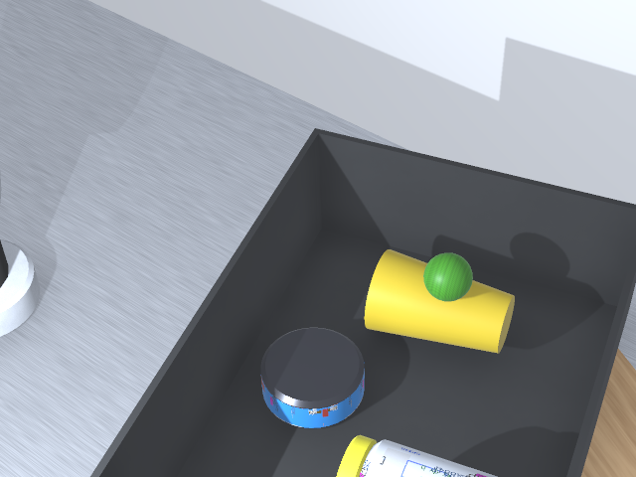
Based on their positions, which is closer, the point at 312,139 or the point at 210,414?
the point at 210,414

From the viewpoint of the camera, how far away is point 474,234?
1.016 metres

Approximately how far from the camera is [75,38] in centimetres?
133.6

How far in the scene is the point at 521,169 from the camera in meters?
1.455

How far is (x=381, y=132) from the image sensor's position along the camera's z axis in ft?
5.211

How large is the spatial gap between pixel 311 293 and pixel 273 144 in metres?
0.220

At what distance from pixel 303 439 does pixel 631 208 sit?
1.074ft

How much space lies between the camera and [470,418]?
3.034 feet

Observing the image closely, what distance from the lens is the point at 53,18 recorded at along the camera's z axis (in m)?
1.368

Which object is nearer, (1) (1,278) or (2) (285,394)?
(2) (285,394)

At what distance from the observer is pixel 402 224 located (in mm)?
1043

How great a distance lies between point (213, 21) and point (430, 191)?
782 mm

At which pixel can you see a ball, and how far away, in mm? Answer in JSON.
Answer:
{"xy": [447, 276], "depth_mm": 903}

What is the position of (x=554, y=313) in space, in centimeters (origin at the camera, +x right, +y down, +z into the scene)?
(20.9, 6.6, 100.4)

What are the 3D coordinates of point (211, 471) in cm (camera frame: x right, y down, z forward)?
(-8.4, 18.4, 89.5)

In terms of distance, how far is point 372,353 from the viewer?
977 mm

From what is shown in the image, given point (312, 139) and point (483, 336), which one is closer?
point (483, 336)

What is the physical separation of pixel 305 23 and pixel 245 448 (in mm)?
797
